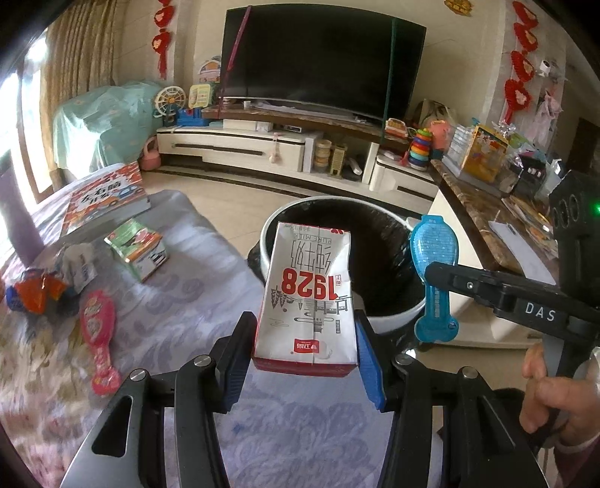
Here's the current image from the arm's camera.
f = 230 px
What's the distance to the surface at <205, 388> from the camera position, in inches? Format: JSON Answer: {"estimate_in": 2.6}
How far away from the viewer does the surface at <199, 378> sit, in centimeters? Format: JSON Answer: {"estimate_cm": 6.6}
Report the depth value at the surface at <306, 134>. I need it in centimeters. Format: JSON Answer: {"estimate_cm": 113.3}
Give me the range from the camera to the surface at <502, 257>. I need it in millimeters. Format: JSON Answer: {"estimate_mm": 363}
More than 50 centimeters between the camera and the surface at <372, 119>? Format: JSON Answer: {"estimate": true}
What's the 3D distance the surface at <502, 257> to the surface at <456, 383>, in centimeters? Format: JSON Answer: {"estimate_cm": 47.5}
